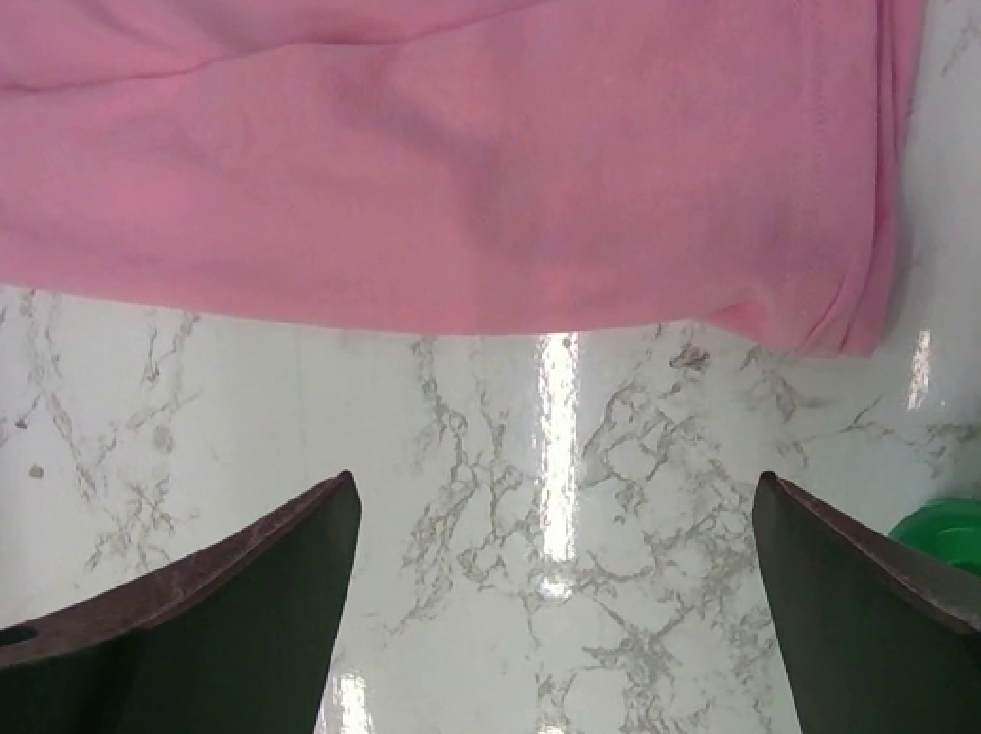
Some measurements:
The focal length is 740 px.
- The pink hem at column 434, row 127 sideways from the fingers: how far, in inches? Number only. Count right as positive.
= -1.7
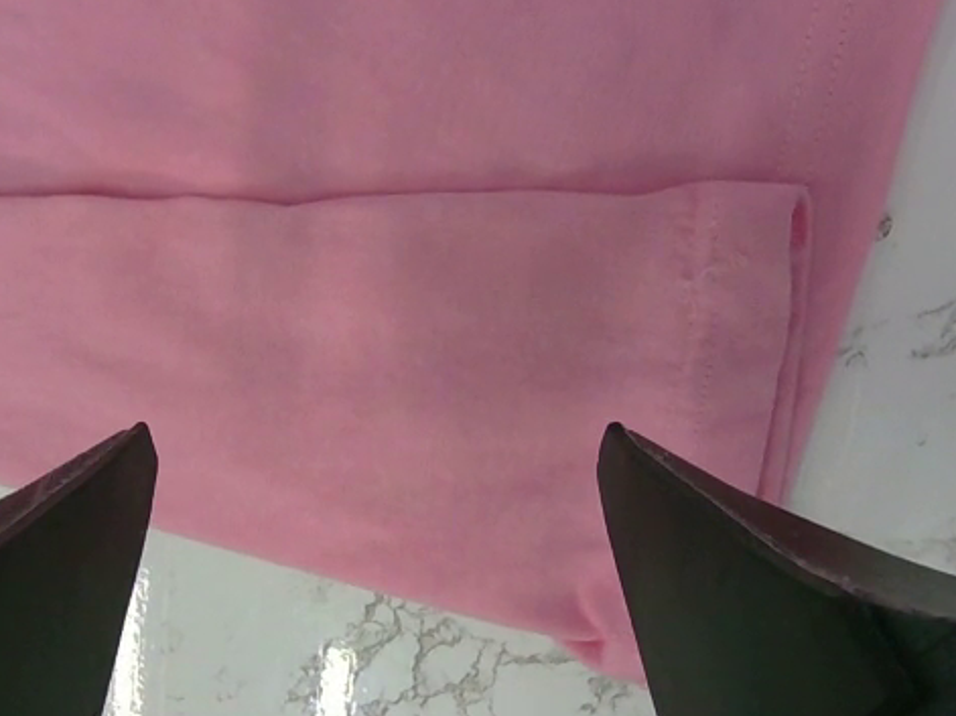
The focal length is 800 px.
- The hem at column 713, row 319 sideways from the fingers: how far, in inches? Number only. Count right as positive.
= 3.1
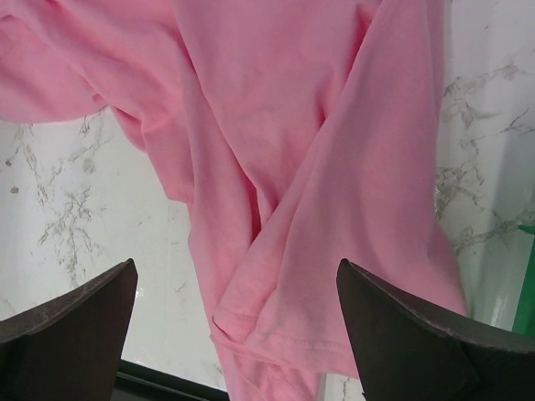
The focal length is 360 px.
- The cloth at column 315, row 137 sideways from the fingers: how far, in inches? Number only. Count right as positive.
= 2.0
